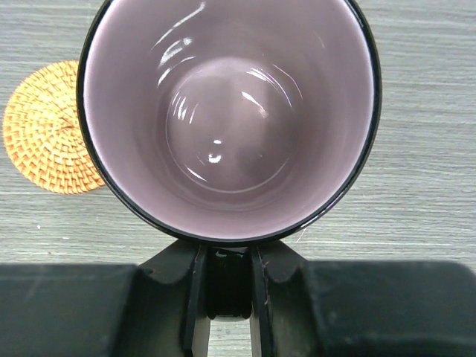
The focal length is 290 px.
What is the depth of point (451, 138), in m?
0.23
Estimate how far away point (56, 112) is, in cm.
21.0
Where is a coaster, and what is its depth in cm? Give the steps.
Location: (45, 146)
Edges: (34, 72), (60, 193)
Size in pixels = √((60 - 34)² + (193 - 72)²) = 124 px
Actual size ≈ 9.1 cm
Depth = focal length · actual size / size in pixels = 290 · 9.1 / 124 = 21.3 cm
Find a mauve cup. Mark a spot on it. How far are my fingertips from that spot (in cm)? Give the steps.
Where the fingertips would meet: pixel (229, 216), depth ≈ 14.9 cm
Mauve cup: pixel (228, 113), depth ≈ 13.6 cm
Ahead = object depth - fingertip depth = 13.6 - 14.9 = -1.3 cm
Right of the fingertips ≈ 0.0 cm
Down from the fingertips ≈ -5.0 cm
Straight-line distance = √(ahead² + right² + down²) = √((-1.3)² + 0.0² + (-5.0)²) = 5.2 cm
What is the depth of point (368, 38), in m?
0.09
